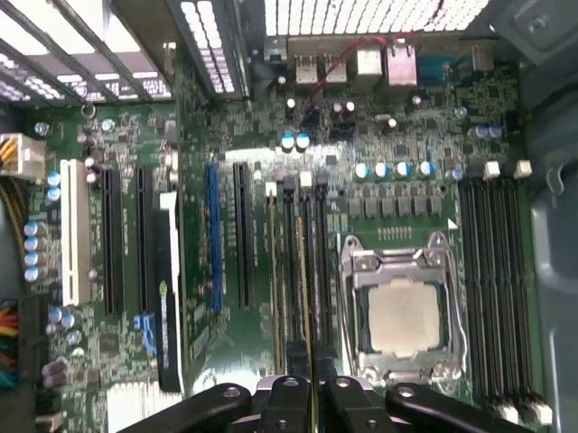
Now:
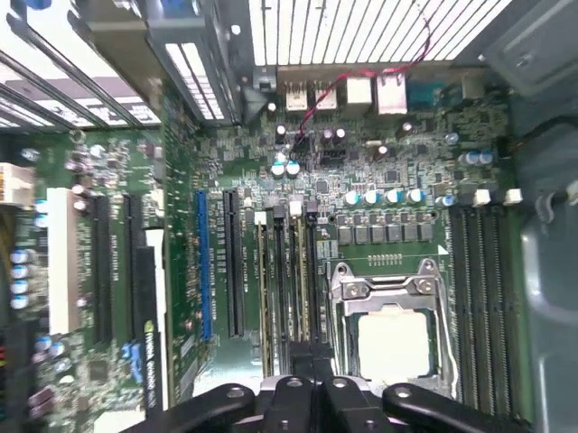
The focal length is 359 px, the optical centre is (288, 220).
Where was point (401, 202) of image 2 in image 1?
[411, 176]
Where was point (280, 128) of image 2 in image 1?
[290, 101]
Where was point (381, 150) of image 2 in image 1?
[391, 122]
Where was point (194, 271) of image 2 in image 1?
[206, 241]
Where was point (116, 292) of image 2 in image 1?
[127, 265]
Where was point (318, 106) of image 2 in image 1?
[328, 79]
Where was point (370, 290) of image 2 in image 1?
[380, 263]
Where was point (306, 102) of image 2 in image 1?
[316, 75]
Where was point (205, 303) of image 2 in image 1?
[215, 276]
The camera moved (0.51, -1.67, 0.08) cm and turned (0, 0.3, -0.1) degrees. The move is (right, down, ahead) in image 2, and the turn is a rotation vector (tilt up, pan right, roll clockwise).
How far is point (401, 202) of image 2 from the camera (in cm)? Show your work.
Match in image 1: (411, 176)
Lens distortion: small
Without the rotation = (411, 176) rotated by (0, -0.3, 0.1) degrees = (409, 176)
Shift in y = 176 − 202 = -26 px
Pixels from centre = 176 − 220 = -44 px
Depth = (focal length × move down − pixels from centre × move ahead) / shift = (359 × (-1.67) − (-44) × 0.08) / (-26) = (-599.53 − (-3.52)) / (-26) = -596.01 / (-26) = 22.9 cm
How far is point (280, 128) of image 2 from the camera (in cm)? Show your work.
Match in image 1: (290, 101)
Lens distortion: small
Without the rotation = (290, 101) rotated by (0, -0.3, 0.1) degrees = (288, 101)
Shift in y = 101 − 128 = -27 px
Pixels from centre = 101 − 220 = -119 px
Depth = (focal length × move down − pixels from centre × move ahead) / shift = (359 × (-1.67) − (-119) × 0.08) / (-27) = (-599.53 − (-9.52)) / (-27) = -590.01 / (-27) = 21.9 cm
